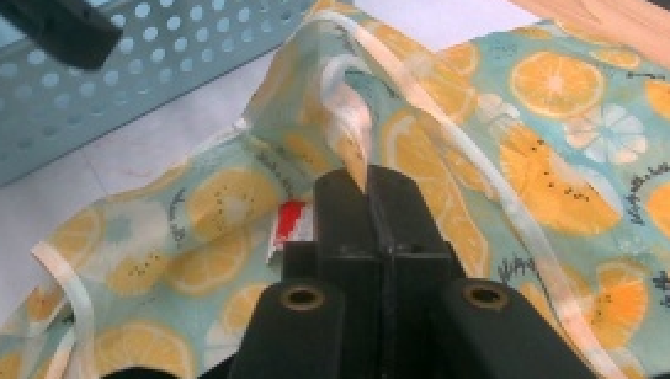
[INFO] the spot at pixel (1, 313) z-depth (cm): 25.5
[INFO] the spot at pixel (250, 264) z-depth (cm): 26.1
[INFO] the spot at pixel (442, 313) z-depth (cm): 7.2
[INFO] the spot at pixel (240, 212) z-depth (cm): 25.8
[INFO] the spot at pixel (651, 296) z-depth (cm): 23.9
